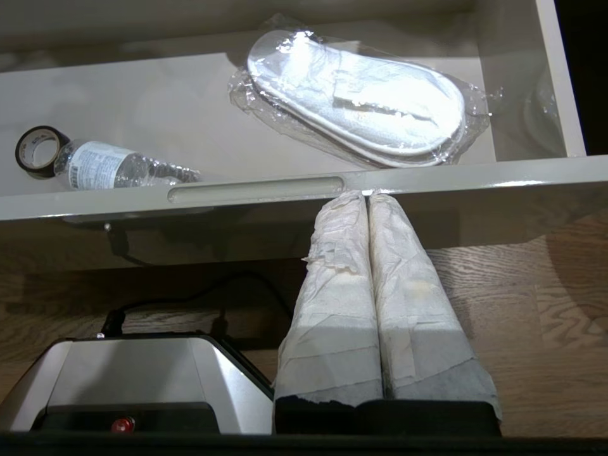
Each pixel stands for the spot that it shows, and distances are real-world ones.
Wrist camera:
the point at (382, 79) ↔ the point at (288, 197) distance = 26 cm
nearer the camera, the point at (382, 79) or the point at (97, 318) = the point at (382, 79)
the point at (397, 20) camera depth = 53 cm
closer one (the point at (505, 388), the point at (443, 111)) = the point at (443, 111)
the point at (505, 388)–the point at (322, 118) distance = 64 cm
